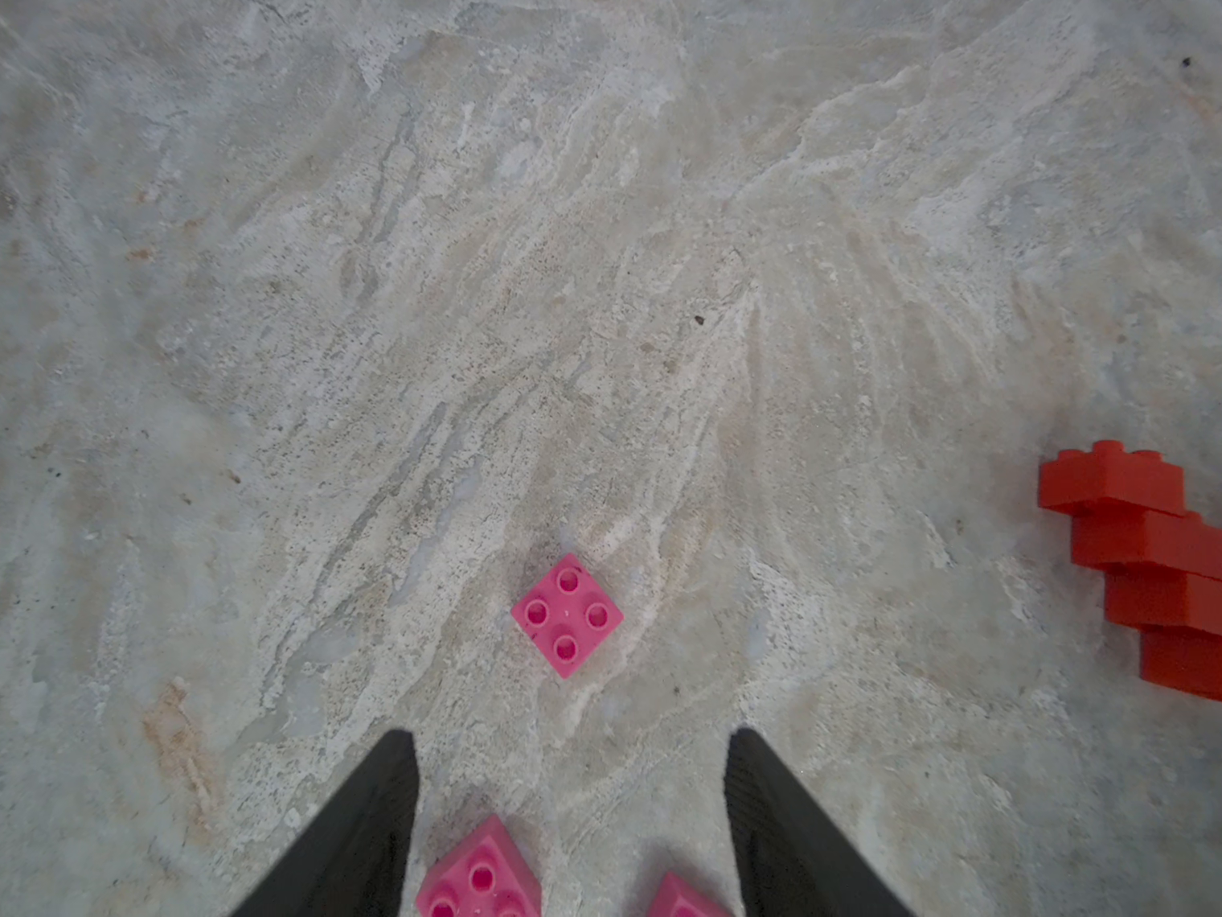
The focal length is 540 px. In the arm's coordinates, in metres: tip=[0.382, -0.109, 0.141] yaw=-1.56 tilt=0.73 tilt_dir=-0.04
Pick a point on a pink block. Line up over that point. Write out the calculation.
Pink block: at (565, 613)
Where the gripper would land: (561, 669)
Error right in the picture ≈ 0.001 m
Error up in the picture ≈ 0.018 m
Picture right, in the arm's axes = (cos(yaw), sin(yaw)) = (cos(-1.56), sin(-1.56)) = (0.011, -1.000)
Picture up, in the arm's axes = (-sin(yaw), cos(yaw)) = (1.000, 0.011)
Move = error right × picture right + error up × picture up = 0.001 × (0.011, -1.000) + 0.018 × (1.000, 0.011) = (0.018, -0.001) m
Goal = tip + move = (0.382, -0.109) + (0.018, -0.001) = (0.400, -0.110) m
Distance to move = √(0.018² + (-0.001)²) = 0.018 m
Lined up before the move (within 0.02 m)? 0.018 < 0.02, so yes
